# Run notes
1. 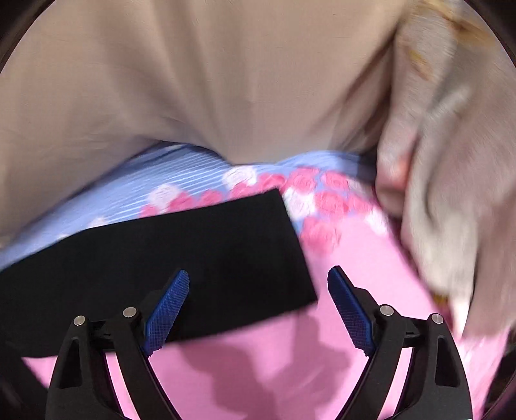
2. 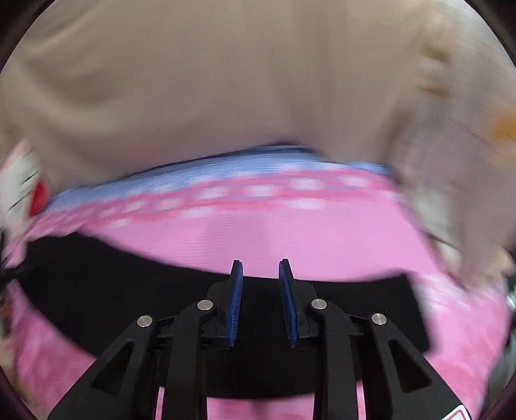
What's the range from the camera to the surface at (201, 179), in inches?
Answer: 15.5
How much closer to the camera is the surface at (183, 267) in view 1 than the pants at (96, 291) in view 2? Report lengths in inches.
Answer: 1.6
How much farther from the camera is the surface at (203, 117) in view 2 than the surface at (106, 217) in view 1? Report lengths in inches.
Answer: 5.7
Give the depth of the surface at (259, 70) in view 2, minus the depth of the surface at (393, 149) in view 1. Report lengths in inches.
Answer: 5.4
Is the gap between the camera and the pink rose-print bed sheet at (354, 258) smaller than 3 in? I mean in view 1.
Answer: no
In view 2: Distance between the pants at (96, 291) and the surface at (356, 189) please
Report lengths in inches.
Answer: 17.3
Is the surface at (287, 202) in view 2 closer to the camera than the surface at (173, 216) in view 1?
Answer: no
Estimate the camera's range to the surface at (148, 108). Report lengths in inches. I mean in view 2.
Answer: 12.4
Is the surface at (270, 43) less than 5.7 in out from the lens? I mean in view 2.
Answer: no
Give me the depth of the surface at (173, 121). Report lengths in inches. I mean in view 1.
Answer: 7.6
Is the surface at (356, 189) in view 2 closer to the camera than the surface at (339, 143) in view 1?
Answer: no
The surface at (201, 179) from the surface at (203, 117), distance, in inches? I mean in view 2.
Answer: 5.0
